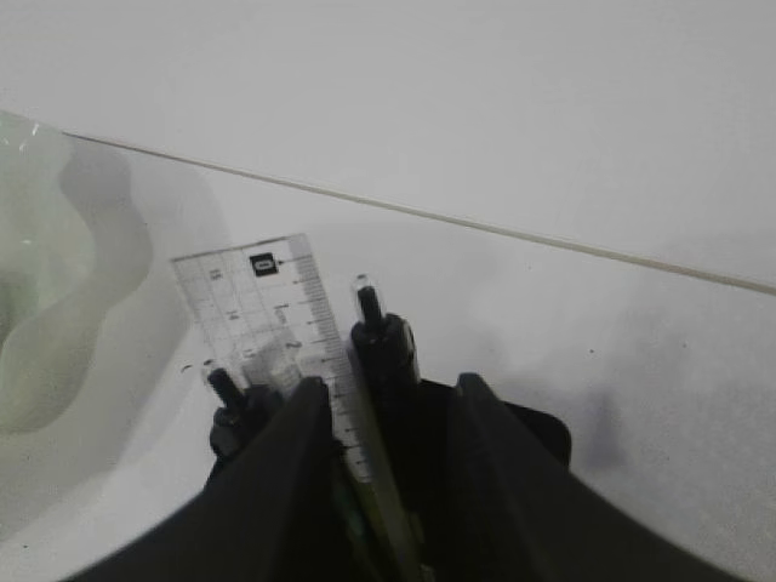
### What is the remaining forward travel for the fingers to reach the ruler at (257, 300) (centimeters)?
1.0

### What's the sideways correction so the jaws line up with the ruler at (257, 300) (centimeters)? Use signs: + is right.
-2.6

